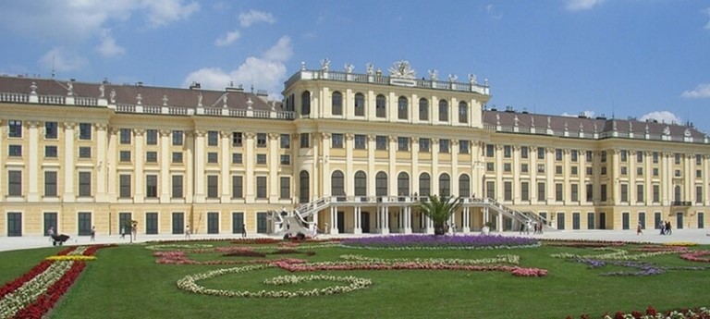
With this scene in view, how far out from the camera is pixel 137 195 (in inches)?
2554

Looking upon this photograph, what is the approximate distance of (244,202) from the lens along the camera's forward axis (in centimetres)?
6781

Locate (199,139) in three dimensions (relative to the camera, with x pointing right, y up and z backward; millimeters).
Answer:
(-13937, 1820, -66500)

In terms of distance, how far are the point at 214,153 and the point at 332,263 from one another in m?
42.0

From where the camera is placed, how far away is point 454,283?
21.7 m

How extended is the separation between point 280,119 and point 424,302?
5218 cm

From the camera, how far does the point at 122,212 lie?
64.2m

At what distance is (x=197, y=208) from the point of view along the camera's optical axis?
66.2 metres

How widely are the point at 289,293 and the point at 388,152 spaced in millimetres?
52266

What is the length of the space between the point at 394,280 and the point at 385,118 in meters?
48.9

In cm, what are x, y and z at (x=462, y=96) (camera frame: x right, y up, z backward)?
(1070, 625, -7388)

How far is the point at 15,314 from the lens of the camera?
1509 cm

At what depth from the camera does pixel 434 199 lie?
1645 inches

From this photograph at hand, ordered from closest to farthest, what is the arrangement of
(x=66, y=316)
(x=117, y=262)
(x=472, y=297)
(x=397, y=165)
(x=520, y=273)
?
(x=66, y=316)
(x=472, y=297)
(x=520, y=273)
(x=117, y=262)
(x=397, y=165)

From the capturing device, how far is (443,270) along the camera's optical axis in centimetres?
2550

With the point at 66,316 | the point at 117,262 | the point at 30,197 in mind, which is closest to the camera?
the point at 66,316

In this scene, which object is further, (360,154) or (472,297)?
(360,154)

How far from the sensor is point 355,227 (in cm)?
6731

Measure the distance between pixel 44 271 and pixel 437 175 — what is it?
170 feet

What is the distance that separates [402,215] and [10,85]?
3605cm

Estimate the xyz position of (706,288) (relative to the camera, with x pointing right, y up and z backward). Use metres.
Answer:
(9.81, -3.58, -20.73)

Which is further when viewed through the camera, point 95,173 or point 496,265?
point 95,173

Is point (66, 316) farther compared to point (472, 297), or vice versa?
point (472, 297)
